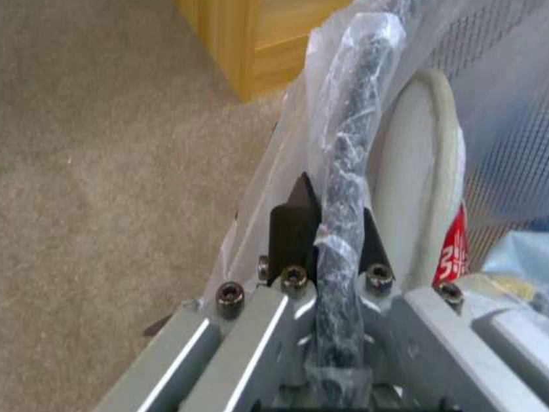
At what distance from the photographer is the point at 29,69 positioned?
58.0cm

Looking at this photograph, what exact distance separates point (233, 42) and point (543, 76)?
50.8 centimetres

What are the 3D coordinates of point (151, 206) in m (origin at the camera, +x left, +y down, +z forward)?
(0.183, 0.000, 0.480)

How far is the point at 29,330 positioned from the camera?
0.378 m

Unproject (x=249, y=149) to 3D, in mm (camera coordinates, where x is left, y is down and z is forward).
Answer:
(42, -76, 561)

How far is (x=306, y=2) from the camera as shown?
0.676 m

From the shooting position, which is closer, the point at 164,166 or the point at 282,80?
the point at 164,166

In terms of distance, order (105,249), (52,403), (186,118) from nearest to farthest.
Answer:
(52,403) → (105,249) → (186,118)

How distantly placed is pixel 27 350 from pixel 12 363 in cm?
1.6

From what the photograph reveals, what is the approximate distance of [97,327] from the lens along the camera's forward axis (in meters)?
0.389

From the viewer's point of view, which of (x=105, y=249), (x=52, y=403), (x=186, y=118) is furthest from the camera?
(x=186, y=118)

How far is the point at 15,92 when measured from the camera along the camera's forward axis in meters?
0.549

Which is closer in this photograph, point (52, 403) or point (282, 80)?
point (52, 403)

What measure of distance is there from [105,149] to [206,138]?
0.159 metres

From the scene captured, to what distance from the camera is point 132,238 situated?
451 millimetres

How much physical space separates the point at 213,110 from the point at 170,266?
252mm

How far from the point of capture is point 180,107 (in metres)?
0.587

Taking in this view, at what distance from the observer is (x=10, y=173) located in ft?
1.554

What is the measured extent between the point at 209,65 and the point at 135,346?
440 mm

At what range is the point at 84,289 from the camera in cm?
40.9

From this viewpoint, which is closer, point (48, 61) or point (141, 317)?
point (141, 317)

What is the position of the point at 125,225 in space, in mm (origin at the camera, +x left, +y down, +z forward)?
(212, 21, 460)

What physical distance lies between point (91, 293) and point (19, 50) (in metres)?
0.429
